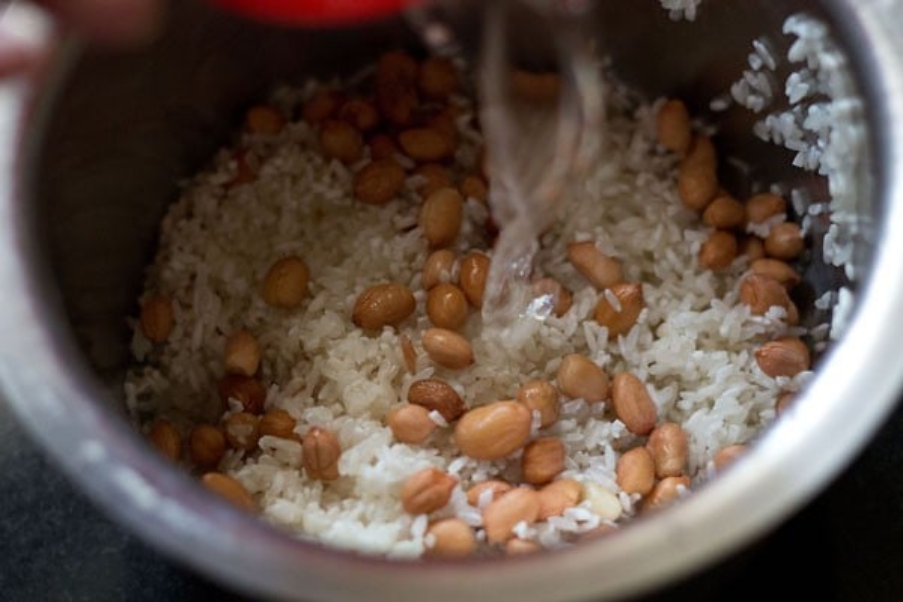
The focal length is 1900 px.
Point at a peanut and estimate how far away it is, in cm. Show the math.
Pixel: (492, 431)
Edge pixels: (455, 441), (532, 417)
Size in the image = sqrt((532 - 455)^2 + (441 - 417)^2) = 81 px
True size: about 1.5 cm
Depth = focal length * true size / size in the image = 1900 * 1.5 / 81 = 35.2 cm
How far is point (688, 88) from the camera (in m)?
0.394
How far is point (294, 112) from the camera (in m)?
0.406
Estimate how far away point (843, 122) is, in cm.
34.4
